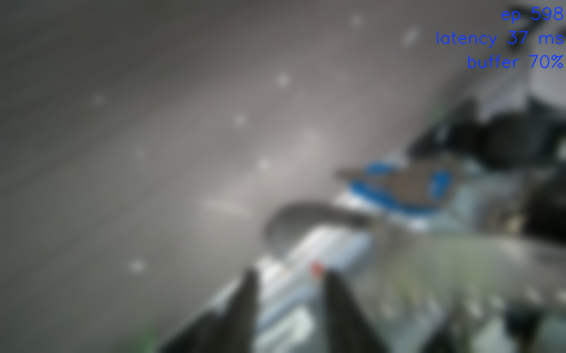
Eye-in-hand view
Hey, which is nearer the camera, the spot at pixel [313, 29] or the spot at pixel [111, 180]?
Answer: The spot at pixel [111, 180].
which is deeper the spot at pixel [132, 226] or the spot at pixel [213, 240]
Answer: The spot at pixel [213, 240].
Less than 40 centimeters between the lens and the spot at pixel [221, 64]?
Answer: Yep.
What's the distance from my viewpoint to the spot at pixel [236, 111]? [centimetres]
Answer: Around 24.1 centimeters.
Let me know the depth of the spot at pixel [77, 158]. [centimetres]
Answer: Around 19.3 centimeters.
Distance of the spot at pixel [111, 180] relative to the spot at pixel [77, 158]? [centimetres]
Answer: Around 3.3 centimeters.
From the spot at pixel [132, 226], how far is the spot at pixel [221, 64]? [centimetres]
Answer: Around 20.0 centimeters.
